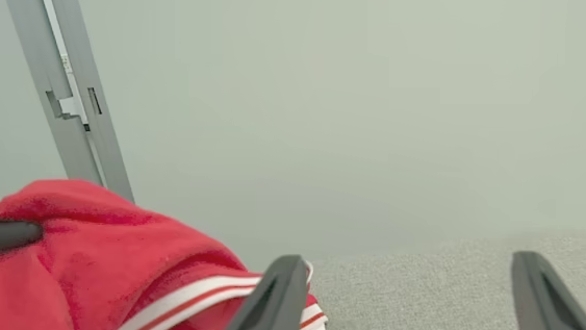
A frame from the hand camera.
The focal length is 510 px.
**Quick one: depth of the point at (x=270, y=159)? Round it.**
31 inches

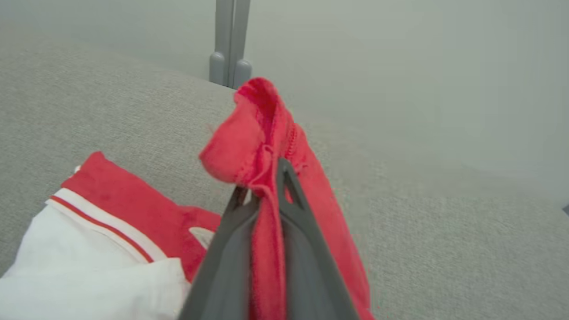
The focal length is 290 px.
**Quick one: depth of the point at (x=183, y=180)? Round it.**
11 inches

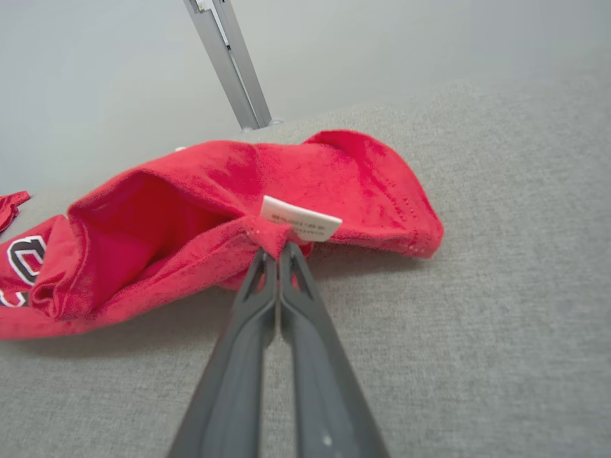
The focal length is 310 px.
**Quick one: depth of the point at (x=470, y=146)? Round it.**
9 inches

